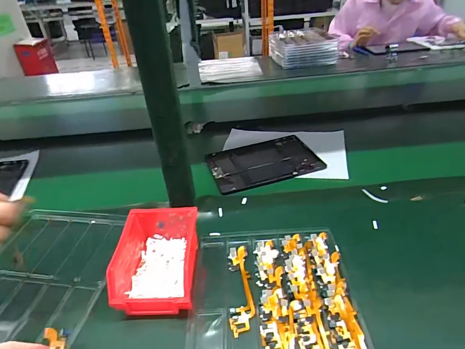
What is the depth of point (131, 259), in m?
0.427
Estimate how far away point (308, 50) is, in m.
1.367
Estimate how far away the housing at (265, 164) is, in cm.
71.9
